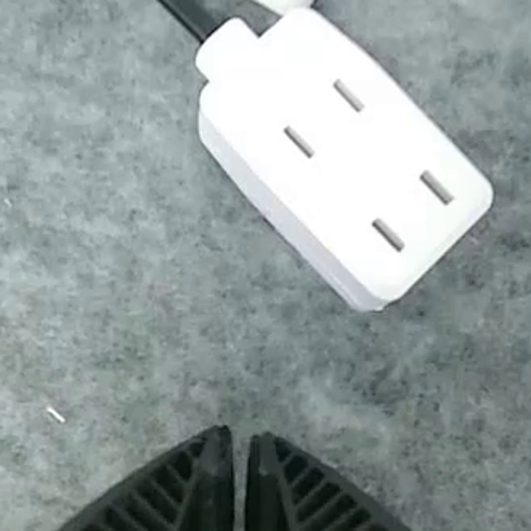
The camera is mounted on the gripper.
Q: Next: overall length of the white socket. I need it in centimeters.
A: 6 centimeters
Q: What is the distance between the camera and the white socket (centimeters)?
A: 13 centimeters
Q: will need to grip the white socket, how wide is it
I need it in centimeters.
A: 3 centimeters
